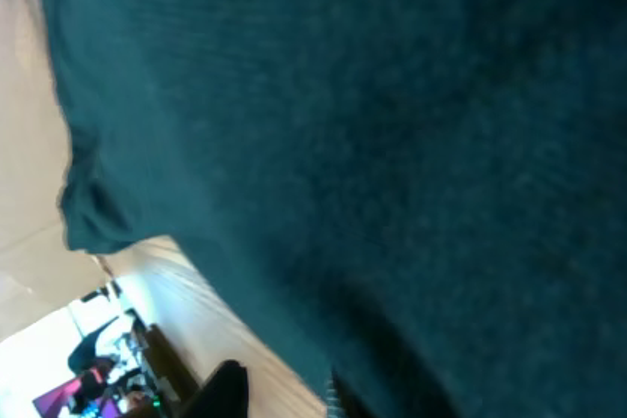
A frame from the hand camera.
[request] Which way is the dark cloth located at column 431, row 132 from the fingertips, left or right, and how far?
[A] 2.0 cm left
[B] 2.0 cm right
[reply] [B] 2.0 cm right
